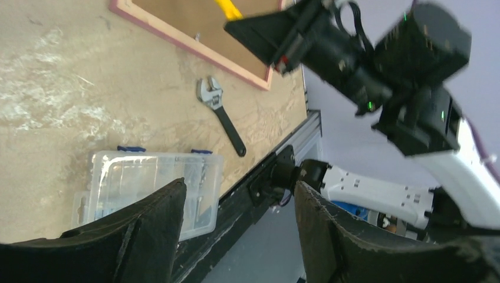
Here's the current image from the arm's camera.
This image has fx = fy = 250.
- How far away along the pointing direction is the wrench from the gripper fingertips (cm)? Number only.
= 26.8
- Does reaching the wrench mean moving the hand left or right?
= left
